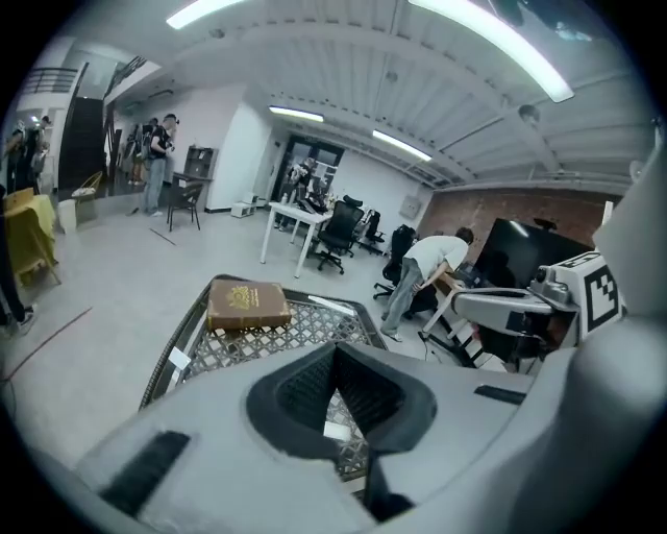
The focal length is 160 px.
Prompt: What's the camera's distance to pixel <318, 274>?
Response: 2.20 m.

Prompt: From the viewpoint of this shot, is pixel <311, 263> under 1 m away? True or false?
Response: False.

Prompt: Locate a person and estimate the distance from the camera (meters).
Response: <422, 272>, 1.42 m

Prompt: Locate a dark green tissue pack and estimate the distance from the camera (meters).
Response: Dark green tissue pack not found.

Prompt: Give a pixel on the book, and its distance along the optical axis in meters.
Response: <247, 306>, 0.38 m

